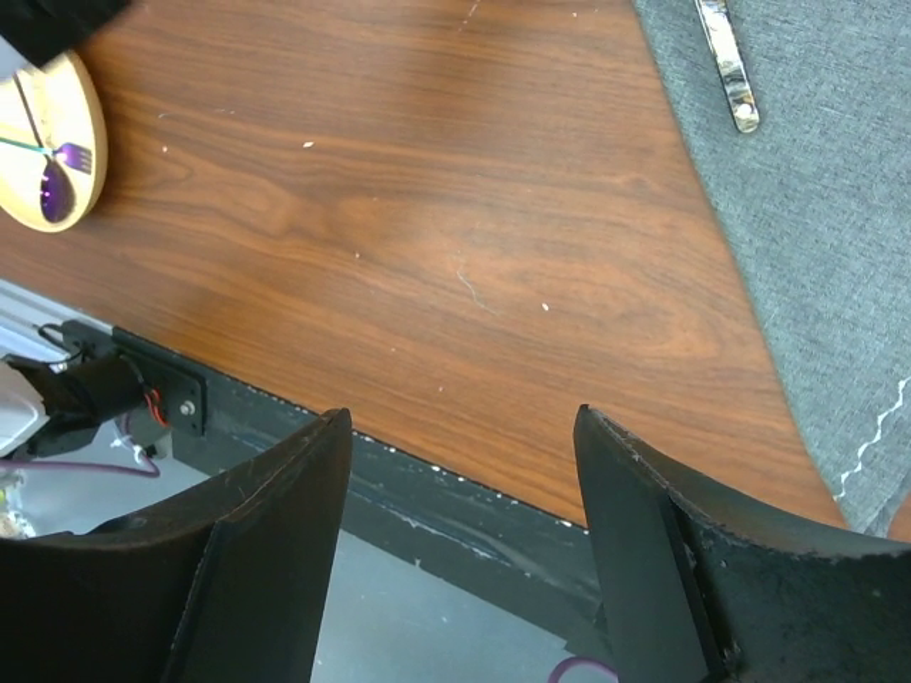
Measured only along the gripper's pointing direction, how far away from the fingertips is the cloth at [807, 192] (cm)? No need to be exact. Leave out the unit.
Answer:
17
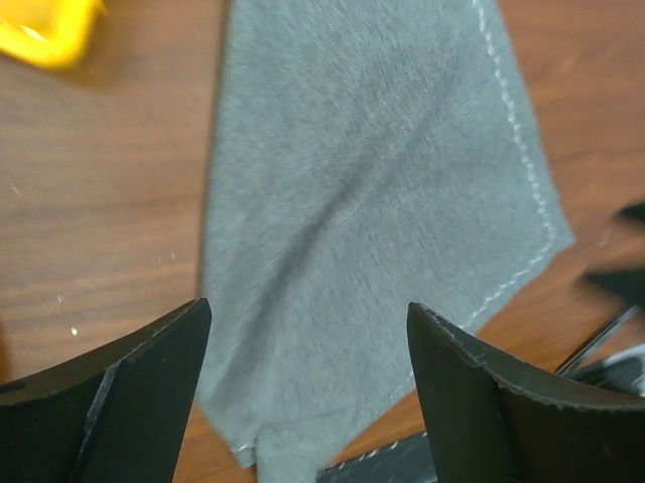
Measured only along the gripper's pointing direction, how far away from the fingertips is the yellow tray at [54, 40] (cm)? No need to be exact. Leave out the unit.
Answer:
13
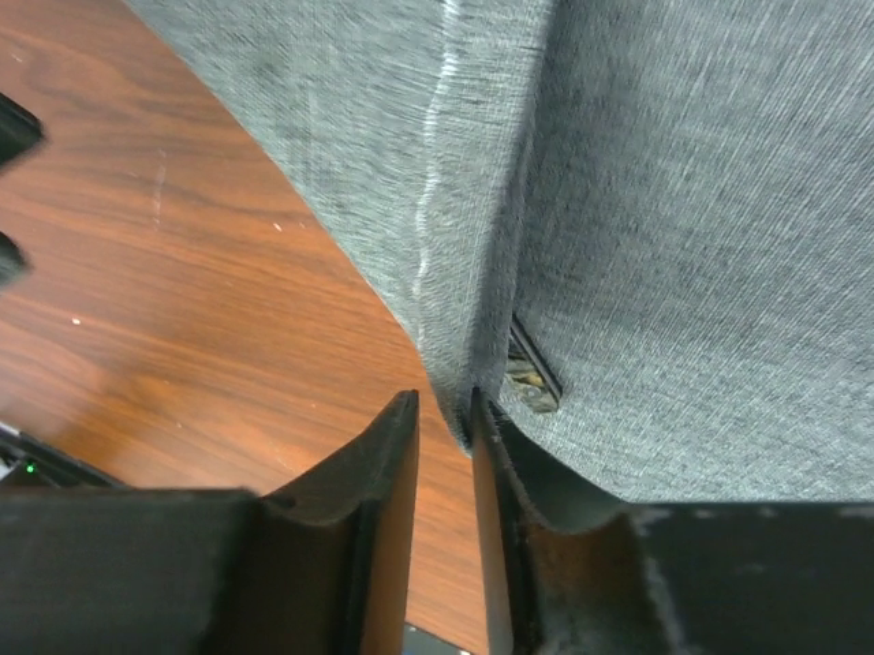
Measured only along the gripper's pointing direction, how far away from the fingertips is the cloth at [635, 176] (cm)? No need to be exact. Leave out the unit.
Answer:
3
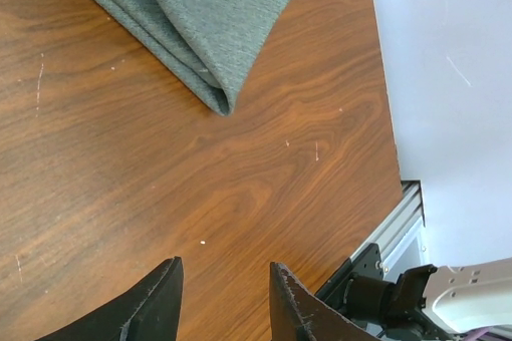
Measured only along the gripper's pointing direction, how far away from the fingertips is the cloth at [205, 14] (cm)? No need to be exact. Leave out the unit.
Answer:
29
